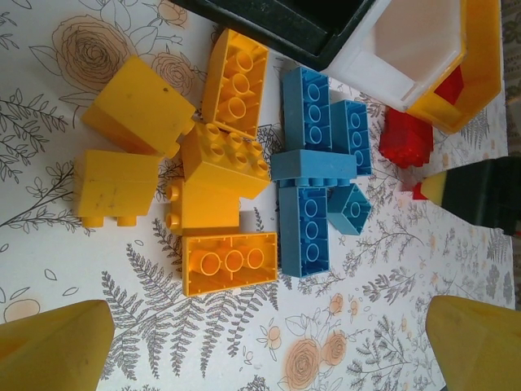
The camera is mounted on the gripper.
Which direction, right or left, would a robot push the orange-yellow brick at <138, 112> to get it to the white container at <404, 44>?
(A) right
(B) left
A

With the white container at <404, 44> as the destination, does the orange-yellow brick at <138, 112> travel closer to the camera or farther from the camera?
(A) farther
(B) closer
A

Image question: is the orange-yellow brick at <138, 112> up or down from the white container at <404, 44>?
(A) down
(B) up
A

